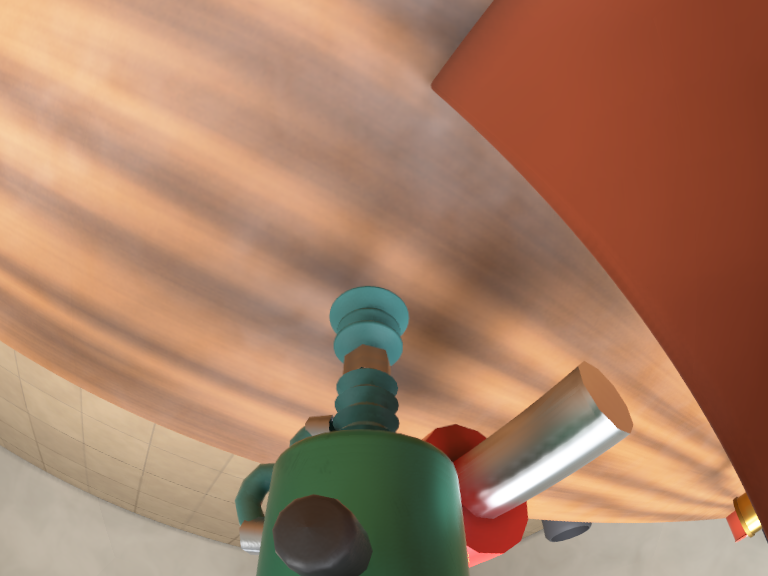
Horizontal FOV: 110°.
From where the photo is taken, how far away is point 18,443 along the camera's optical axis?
1831mm

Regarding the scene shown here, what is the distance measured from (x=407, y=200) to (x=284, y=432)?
0.153 metres

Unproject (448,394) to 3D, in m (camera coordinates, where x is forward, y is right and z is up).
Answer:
(0.198, 0.033, -0.055)

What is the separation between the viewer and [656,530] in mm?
1846

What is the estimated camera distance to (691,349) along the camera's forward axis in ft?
0.063

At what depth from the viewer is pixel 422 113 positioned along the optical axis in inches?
4.58

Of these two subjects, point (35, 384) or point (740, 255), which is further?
point (35, 384)

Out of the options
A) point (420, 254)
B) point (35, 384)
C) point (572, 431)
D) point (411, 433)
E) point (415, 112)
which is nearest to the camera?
point (572, 431)

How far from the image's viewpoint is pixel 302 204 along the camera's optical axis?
5.25 inches

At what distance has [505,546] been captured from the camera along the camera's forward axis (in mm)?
107

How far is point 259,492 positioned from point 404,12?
13.3 centimetres

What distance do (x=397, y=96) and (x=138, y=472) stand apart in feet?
8.427

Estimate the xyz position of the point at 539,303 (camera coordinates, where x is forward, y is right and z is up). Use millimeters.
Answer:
(164, 68, -7)

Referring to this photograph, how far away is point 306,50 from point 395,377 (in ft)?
0.475

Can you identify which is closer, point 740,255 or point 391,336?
point 740,255

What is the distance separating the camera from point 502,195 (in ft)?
0.440

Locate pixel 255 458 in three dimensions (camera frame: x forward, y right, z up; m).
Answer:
(0.233, -0.083, -0.110)

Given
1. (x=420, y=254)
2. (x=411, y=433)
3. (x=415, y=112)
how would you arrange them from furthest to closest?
(x=411, y=433) > (x=420, y=254) > (x=415, y=112)

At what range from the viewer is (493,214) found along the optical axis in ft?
0.454

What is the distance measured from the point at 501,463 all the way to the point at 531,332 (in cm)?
8.2

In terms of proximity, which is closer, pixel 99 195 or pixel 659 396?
pixel 99 195

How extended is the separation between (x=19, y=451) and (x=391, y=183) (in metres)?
3.498

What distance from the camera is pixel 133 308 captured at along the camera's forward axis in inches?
6.18
